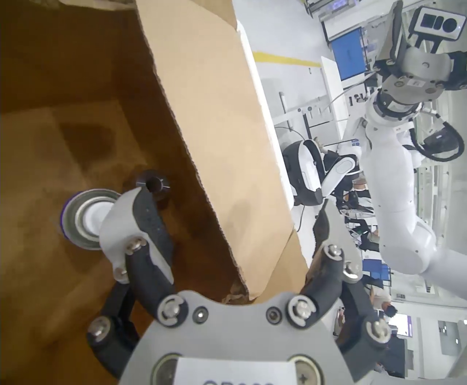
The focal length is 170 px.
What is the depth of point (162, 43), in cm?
9.5
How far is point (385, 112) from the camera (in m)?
0.268
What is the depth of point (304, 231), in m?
2.271
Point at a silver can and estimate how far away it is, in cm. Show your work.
Position in the image: (81, 222)
Edges: (75, 245), (96, 189)
Apparent span = √((96 − 75)² + (245 − 189)²) = 60 px
Physical span ≈ 3.9 cm
Depth = focal length × physical span ÷ apparent span = 170 × 3.9 ÷ 60 = 11.1 cm
